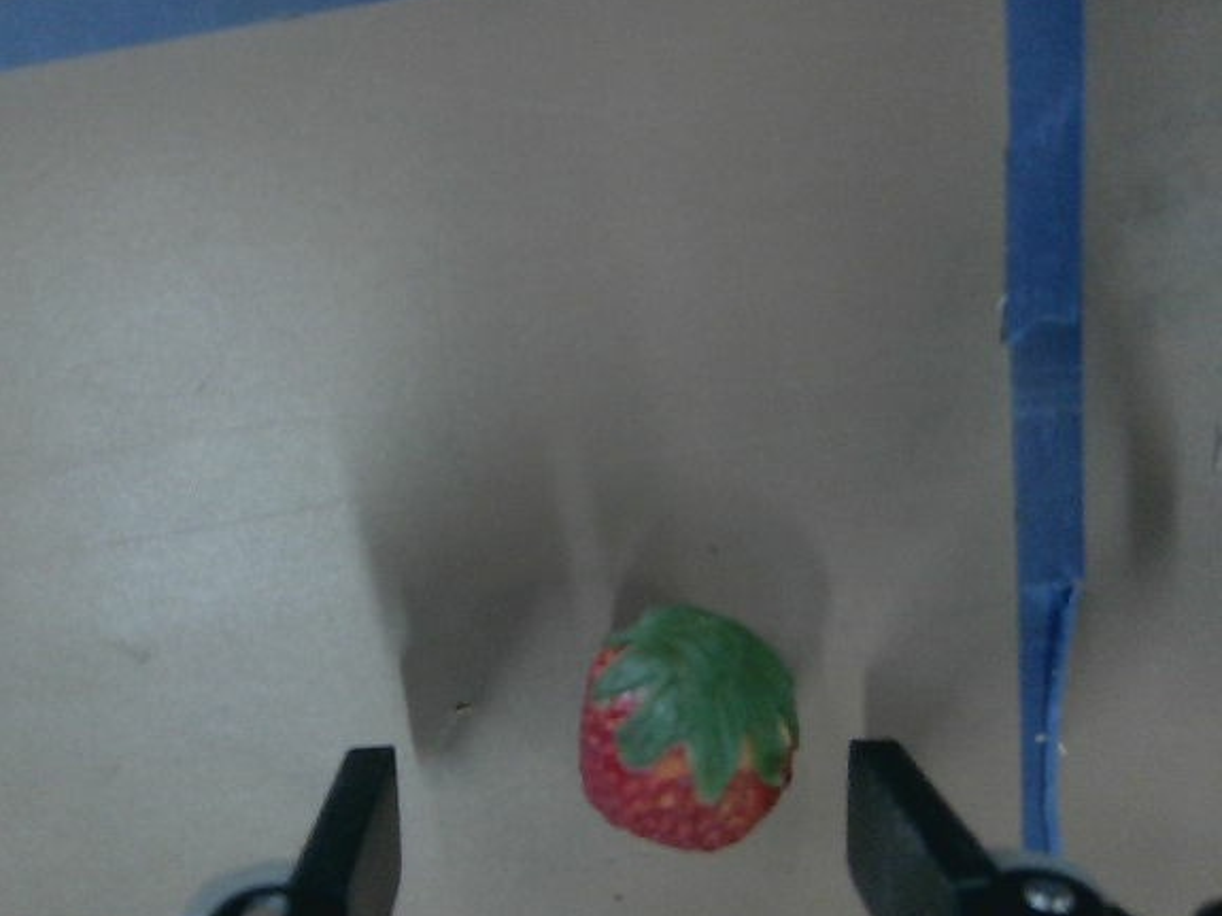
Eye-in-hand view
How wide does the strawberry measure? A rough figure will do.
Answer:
Maybe 0.03 m.
